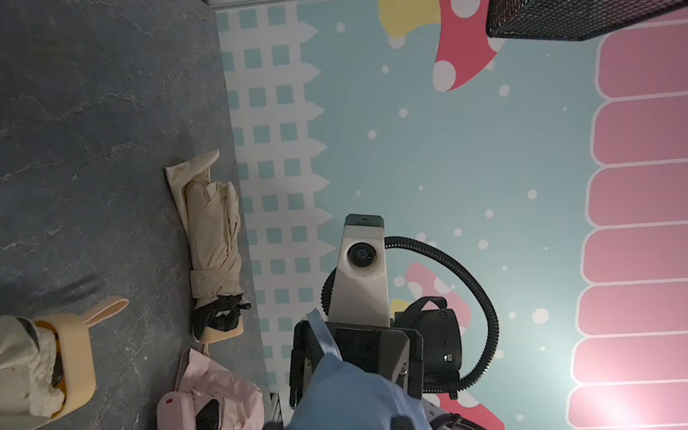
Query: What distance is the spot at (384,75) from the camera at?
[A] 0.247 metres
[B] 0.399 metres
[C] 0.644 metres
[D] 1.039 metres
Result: C
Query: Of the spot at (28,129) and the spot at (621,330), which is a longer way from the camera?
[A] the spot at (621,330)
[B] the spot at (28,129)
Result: A
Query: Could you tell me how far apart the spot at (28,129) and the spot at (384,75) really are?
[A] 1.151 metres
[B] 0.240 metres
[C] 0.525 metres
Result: C
